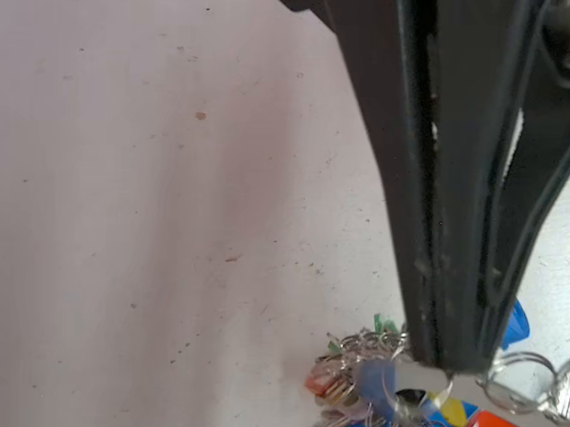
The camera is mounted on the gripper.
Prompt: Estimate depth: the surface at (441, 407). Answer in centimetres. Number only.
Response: 26.2

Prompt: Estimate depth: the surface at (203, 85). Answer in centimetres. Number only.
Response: 40.8

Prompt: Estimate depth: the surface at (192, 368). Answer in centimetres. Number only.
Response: 32.2

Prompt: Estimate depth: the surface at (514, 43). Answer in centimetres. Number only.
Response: 7.4

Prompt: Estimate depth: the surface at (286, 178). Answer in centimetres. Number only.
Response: 35.9

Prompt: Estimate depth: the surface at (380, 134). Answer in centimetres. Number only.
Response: 9.2

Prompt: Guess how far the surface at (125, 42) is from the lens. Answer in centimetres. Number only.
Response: 44.1

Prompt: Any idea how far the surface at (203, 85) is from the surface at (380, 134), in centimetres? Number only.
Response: 33.4

